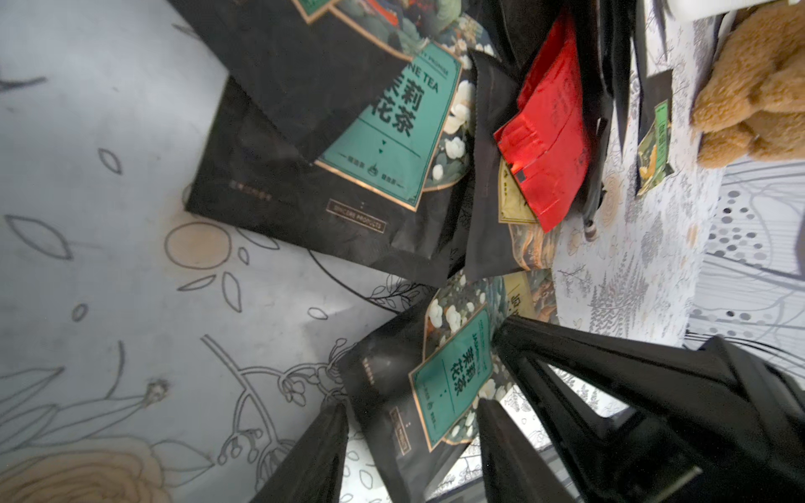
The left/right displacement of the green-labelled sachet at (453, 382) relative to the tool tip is 19 mm to the right.
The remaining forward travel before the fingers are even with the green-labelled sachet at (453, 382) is 19 mm.
